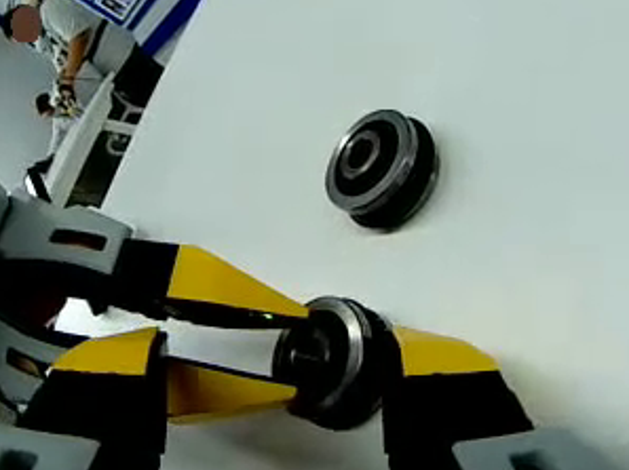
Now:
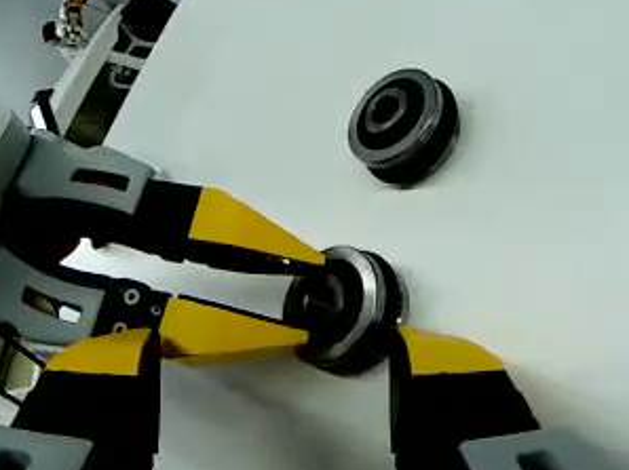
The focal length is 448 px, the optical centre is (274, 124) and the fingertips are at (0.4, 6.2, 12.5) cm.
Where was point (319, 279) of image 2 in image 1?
[305, 332]
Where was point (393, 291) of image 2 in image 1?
[380, 337]
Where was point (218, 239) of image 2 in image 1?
[197, 297]
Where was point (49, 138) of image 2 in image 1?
[27, 199]
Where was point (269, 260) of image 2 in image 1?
[251, 316]
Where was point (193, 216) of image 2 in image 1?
[171, 273]
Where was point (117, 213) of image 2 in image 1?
[95, 273]
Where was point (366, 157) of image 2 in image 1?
[345, 204]
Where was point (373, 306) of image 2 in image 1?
[361, 355]
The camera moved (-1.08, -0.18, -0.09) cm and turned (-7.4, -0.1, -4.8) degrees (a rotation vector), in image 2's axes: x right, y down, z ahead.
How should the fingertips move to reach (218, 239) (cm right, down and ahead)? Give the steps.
Match in image 1: (197, 297)
Lens distortion: too large to triangulate
Depth ≈ 14.3 cm
Right of the camera = (x - centre x) × depth / focal length = (218 - 274) × 14.3 / 448 = -1.8 cm
Down from the camera = (y - centre y) × depth / focal length = (239 - 124) × 14.3 / 448 = 3.7 cm
From the fingertips = (right, down, depth) - fingertips = (-1.8, 3.7, 14.3) - (0.4, 6.2, 12.5) = (-2.2, -2.5, 1.8) cm
Would the fingertips close on that exact spot? no
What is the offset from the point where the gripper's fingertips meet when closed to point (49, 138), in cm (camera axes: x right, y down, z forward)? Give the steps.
Match in image 1: (27, 199)
Lens distortion: too large to triangulate
Depth ≈ 17.0 cm
Right of the camera ≈ -9.4 cm
Down from the camera ≈ 0.5 cm
From the fingertips = (right, down, depth) - fingertips = (-9.4, 0.5, 17.0) - (0.4, 6.2, 12.5) = (-9.8, -5.7, 4.5) cm
Would the fingertips close on that exact spot? no
